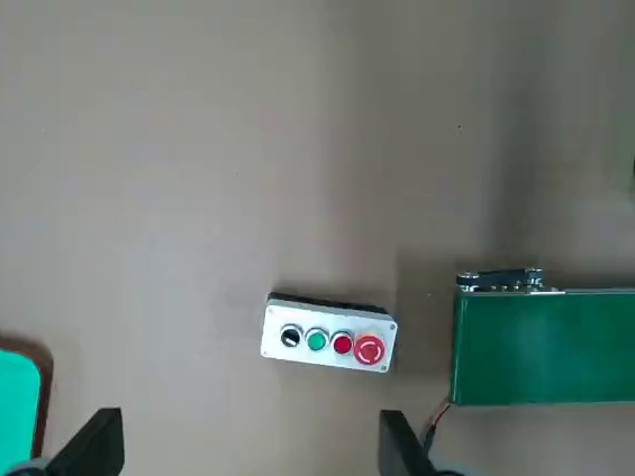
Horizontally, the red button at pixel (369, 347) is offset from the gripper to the right.
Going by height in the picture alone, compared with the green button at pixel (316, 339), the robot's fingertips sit lower.
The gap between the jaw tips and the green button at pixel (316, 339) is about 403 millimetres.
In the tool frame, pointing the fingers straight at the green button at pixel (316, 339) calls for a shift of 51 millimetres right and 80 millimetres down.
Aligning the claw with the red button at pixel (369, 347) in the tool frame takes 116 millimetres right and 88 millimetres down.
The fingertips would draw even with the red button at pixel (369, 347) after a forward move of 381 millimetres.
